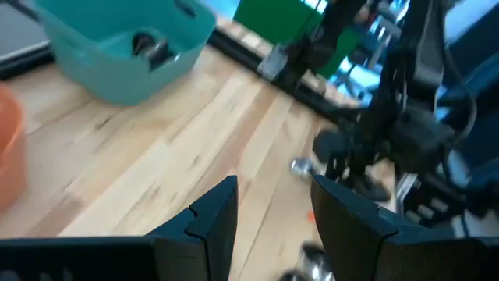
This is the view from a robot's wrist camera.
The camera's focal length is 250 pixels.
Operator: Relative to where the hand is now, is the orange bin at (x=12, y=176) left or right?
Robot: Left
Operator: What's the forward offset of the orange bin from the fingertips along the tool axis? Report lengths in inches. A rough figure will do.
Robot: Roughly 5 inches
